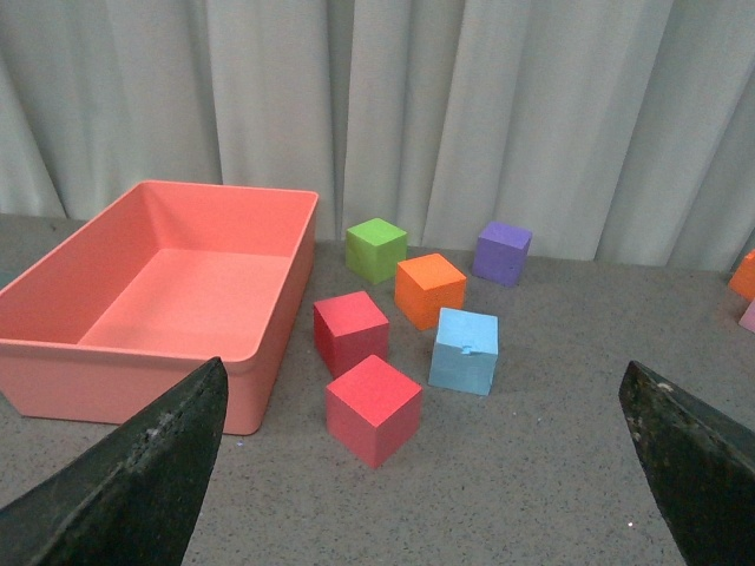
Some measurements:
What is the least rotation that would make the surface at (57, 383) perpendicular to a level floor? 6 degrees.
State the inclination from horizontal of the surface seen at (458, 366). 90 degrees.
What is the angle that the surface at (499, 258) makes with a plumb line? 2 degrees.
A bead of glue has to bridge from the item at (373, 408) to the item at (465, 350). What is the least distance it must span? 5.8 cm.
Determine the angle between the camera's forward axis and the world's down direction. 57 degrees.
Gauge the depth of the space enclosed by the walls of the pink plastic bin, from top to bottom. 9.8 cm.
